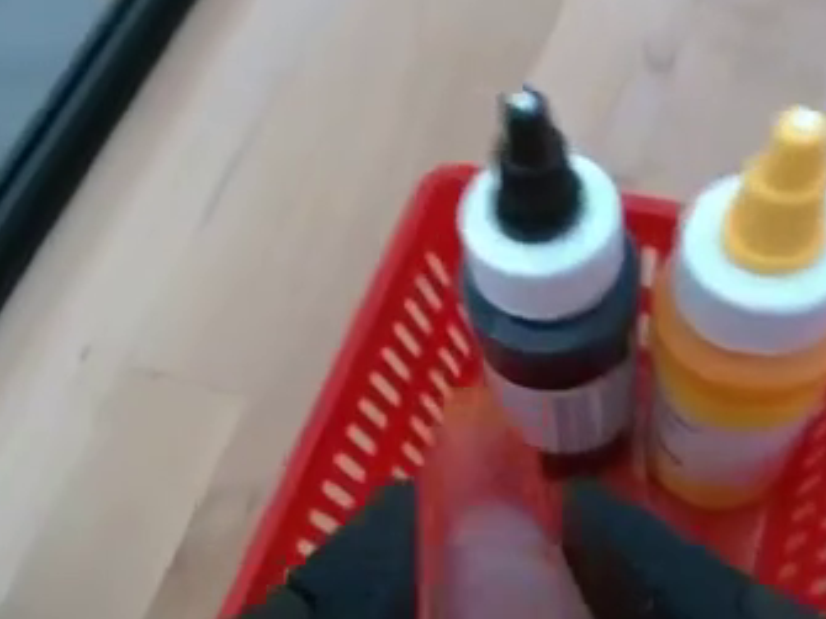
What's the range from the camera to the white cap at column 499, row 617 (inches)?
3.5 inches.
